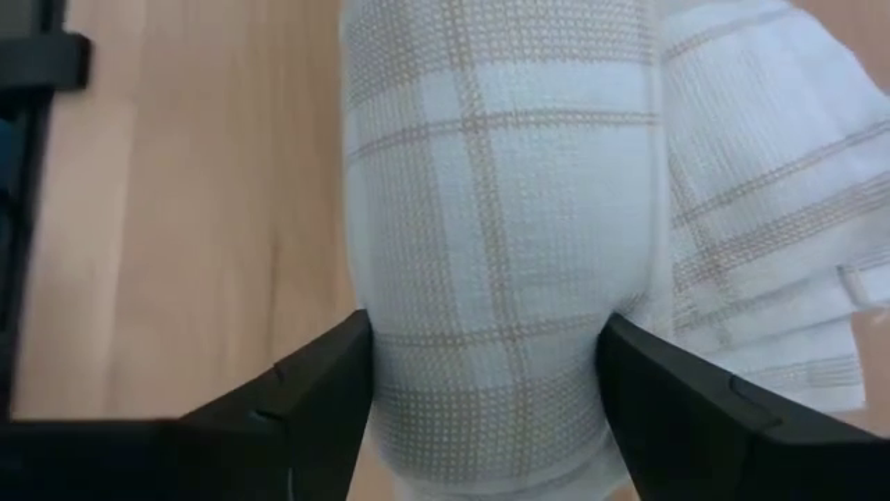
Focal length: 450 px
Q: how far is the cloth @ (616, 152) away from the gripper tips
A: 4.9 cm away.
